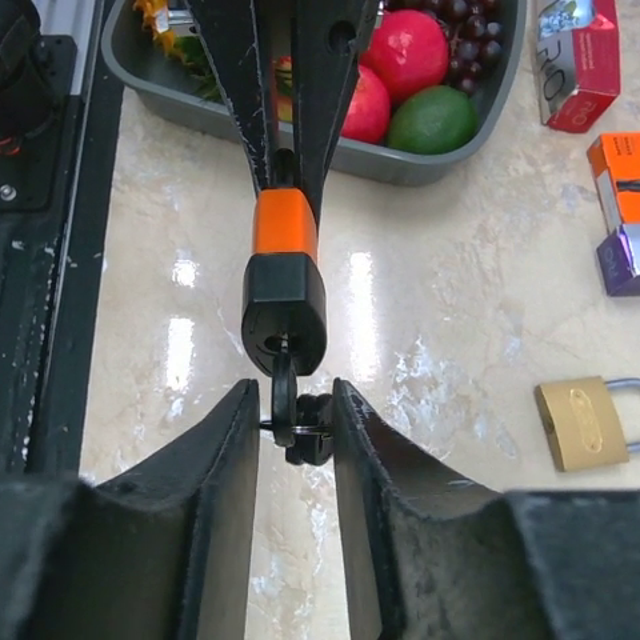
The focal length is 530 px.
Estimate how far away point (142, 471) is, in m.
0.08
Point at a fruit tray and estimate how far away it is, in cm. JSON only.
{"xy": [167, 90], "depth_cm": 43.3}
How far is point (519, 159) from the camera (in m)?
0.48
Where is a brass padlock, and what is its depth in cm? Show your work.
Pixel: (579, 416)
Opposite edges: (601, 379), (615, 463)
Apparent span = √((615 − 601)² + (463 − 379)²) = 85 px
Actual span ≈ 6.3 cm
Distance from the camera = focal length × actual span ÷ apparent span = 530 × 6.3 ÷ 85 = 39.3 cm
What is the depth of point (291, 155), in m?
0.18
